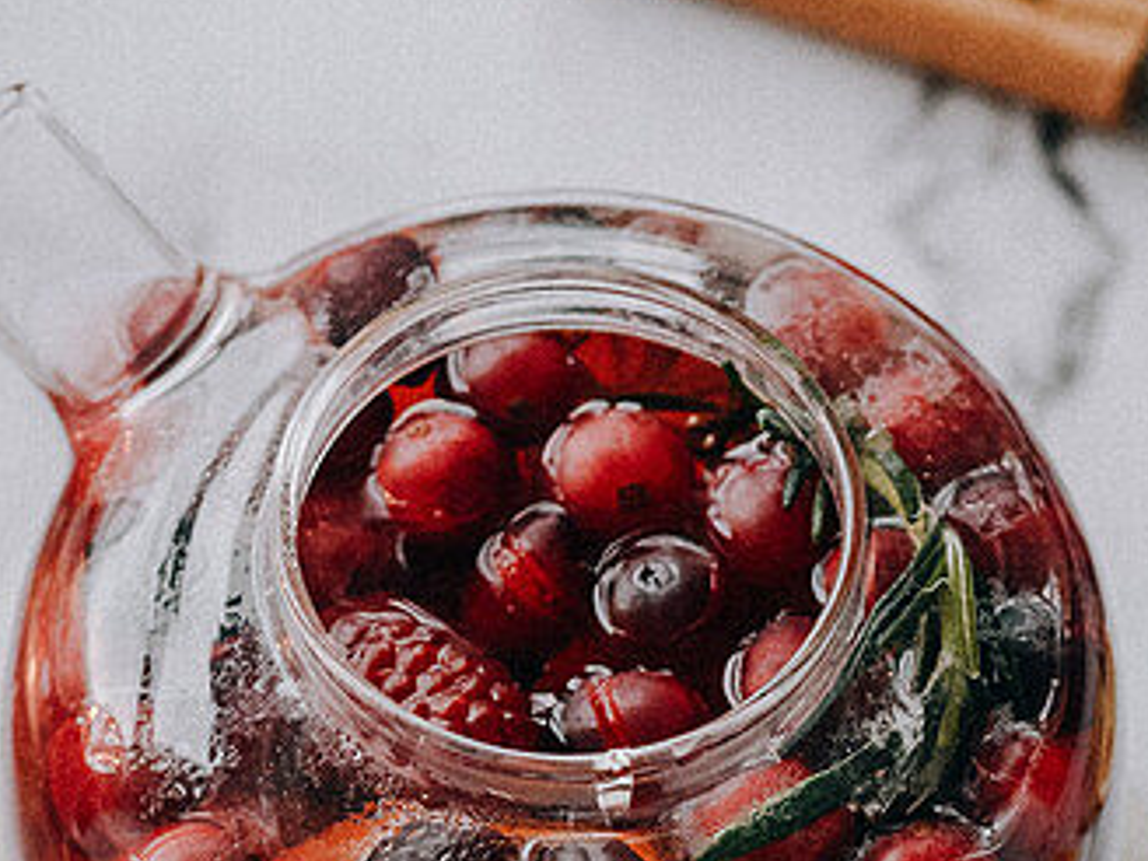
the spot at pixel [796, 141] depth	76 centimeters
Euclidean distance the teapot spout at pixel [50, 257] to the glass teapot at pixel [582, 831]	9 centimeters
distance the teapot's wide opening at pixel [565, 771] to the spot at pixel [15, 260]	9 centimeters
